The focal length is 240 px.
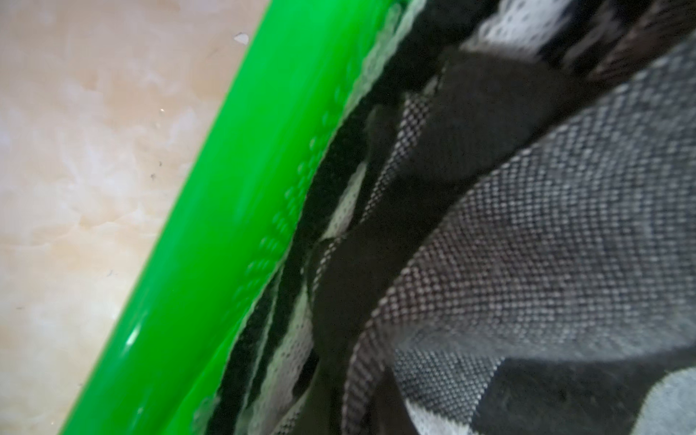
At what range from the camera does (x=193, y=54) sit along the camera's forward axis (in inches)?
4.96

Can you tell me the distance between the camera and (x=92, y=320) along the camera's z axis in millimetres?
136

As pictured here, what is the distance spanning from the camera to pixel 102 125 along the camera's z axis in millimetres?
123

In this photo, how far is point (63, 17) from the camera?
4.46 inches

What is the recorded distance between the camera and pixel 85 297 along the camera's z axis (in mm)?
133

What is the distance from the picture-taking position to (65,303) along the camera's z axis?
132mm

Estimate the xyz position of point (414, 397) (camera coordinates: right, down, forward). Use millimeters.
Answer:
(25, 64, 93)

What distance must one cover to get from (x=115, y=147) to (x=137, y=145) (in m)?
0.010

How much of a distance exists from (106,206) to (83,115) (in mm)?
43

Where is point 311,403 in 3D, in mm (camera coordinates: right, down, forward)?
(-9, 45, 64)

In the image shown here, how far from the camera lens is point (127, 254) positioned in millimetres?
134

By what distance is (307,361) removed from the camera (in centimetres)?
9.1

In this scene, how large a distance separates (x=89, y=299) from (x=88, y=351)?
2.9 centimetres

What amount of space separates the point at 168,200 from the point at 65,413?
0.130m

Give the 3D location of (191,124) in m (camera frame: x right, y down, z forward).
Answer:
(-0.084, -0.047, 0.130)

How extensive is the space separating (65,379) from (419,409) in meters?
0.191

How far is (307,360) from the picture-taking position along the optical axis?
0.091 m

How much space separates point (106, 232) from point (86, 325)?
0.051 metres
